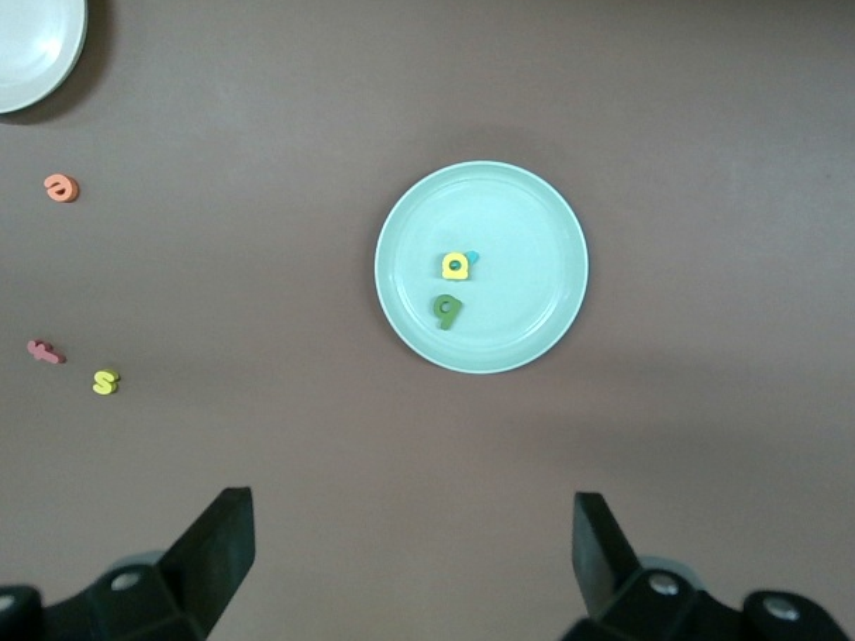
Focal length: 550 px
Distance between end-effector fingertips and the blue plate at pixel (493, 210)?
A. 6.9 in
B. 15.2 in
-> B
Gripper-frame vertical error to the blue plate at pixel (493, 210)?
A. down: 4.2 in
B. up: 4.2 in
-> B
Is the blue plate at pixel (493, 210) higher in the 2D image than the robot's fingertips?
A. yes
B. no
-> A
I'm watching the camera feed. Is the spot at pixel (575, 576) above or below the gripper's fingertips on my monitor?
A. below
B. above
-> A
